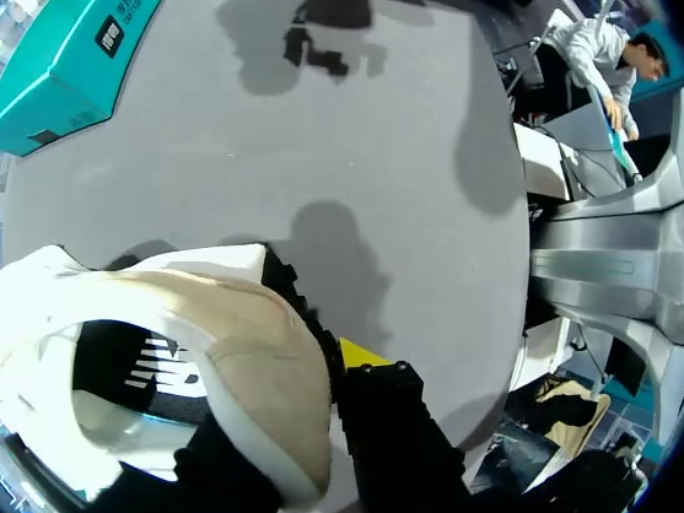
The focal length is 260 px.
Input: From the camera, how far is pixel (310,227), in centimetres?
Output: From the viewpoint of this photo, pixel (310,227) is 26.9 cm away.
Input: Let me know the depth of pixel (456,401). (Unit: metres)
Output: Pixel (456,401) lies at roughly 0.319 m from the camera.
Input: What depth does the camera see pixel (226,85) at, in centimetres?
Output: From the lens, pixel (226,85) is about 24.1 cm away.
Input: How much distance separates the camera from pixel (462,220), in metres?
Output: Measured from the camera, pixel (462,220) is 0.303 m away.
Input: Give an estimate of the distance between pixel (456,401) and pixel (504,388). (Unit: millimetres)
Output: The direct distance between pixel (456,401) and pixel (504,388) works out to 108 mm.
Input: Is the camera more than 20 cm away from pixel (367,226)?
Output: Yep.
